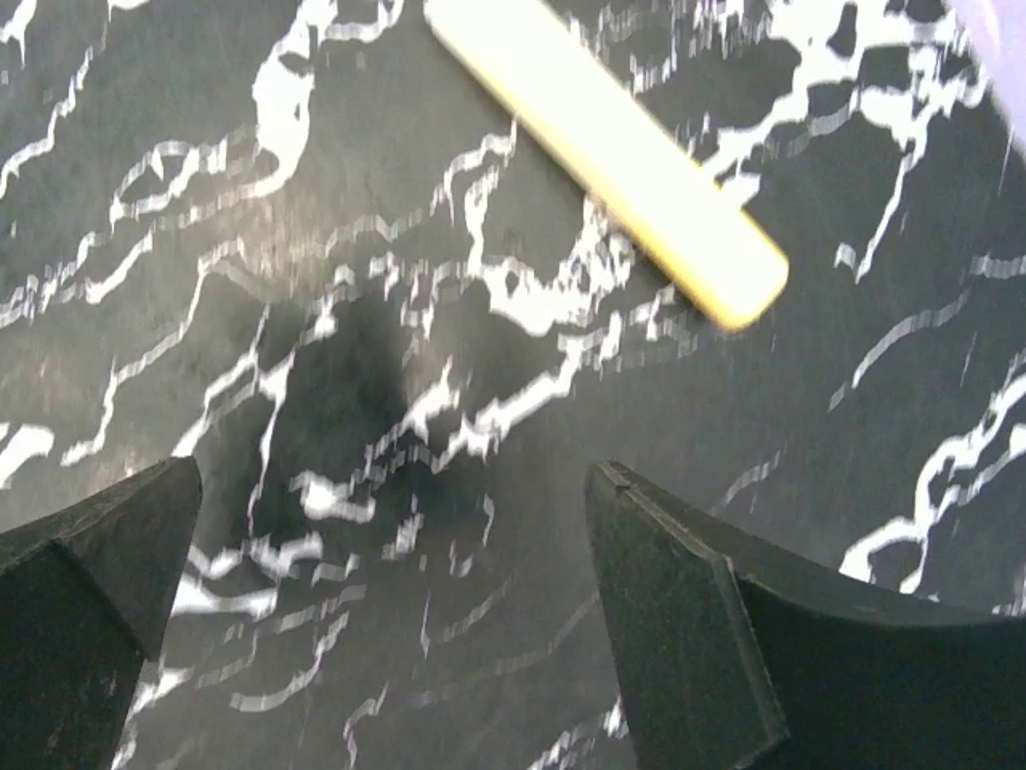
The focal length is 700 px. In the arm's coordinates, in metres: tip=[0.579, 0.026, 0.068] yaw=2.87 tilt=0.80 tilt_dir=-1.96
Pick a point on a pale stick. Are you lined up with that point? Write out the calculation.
Pale stick: pixel (608, 153)
Going straight down, the gripper lands at: (372, 441)
Error right in the picture ≈ 0.061 m
Error up in the picture ≈ 0.076 m
Picture right, in the arm's axes = (cos(yaw), sin(yaw)) = (cos(2.87), sin(2.87)) = (-0.963, 0.268)
Picture up, in the arm's axes = (-sin(yaw), cos(yaw)) = (-0.268, -0.963)
Move = error right × picture right + error up × picture up = 0.061 × (-0.963, 0.268) + 0.076 × (-0.268, -0.963) = (-0.079, -0.057) m
New position = tip + move = (0.579, 0.026) + (-0.079, -0.057) = (0.500, -0.031) m
Length of the move = √((-0.079)² + (-0.057)²) = 0.097 m
Lined up (within 0.02 m)? 0.097 ≥ 0.02, so no
